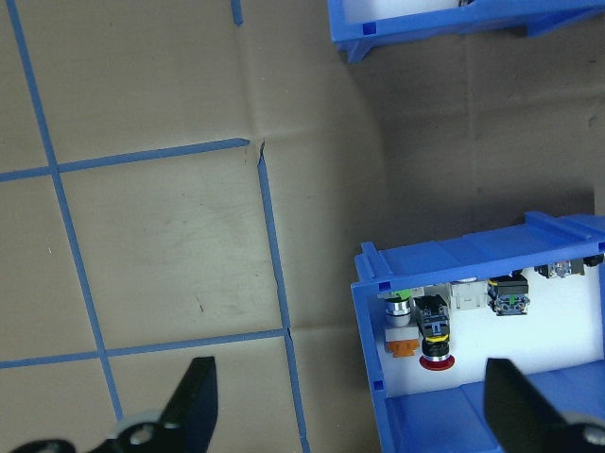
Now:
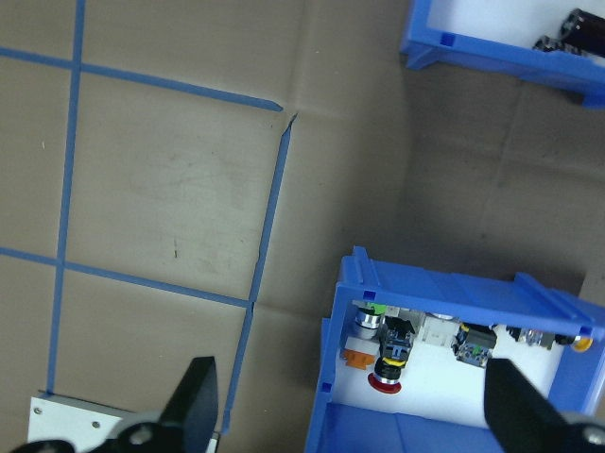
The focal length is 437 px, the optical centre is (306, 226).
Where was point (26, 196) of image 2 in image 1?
[51, 303]
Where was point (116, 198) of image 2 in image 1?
[130, 276]
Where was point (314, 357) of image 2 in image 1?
[363, 359]
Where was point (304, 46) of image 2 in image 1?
[249, 78]
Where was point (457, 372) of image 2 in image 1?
[502, 326]
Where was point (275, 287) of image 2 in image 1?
[303, 306]
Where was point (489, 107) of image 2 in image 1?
[439, 69]
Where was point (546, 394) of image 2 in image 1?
[599, 319]
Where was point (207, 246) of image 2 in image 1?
[227, 291]
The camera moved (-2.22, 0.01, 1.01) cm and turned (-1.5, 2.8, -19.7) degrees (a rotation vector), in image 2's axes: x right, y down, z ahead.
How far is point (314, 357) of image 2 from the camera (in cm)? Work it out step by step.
Match in image 1: (363, 359)
Lens distortion: small
Without the rotation = (363, 359) rotated by (1.5, -2.8, 19.7) degrees = (296, 354)
Parallax in x = 296 − 314 = -18 px
Pixels from centre = 296 − 306 = -10 px
Depth = (focal length × move right − pixels from centre × move ahead) ÷ parallax = (437 × (-2.22) − (-10) × 1.01) ÷ (-18) = (-970.14 − (-10.1)) ÷ (-18) = -960.04 ÷ (-18) = 53.3 cm
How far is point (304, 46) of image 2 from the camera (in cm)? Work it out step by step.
Match in image 1: (249, 78)
Lens distortion: small
Without the rotation = (249, 78) rotated by (1.5, -2.8, 19.7) degrees = (283, 50)
Parallax in x = 283 − 304 = -21 px
Pixels from centre = 283 − 306 = -23 px
Depth = (focal length × move right − pixels from centre × move ahead) ÷ parallax = (437 × (-2.22) − (-23) × 1.01) ÷ (-21) = (-970.14 − (-23.23)) ÷ (-21) = -946.91 ÷ (-21) = 45.1 cm
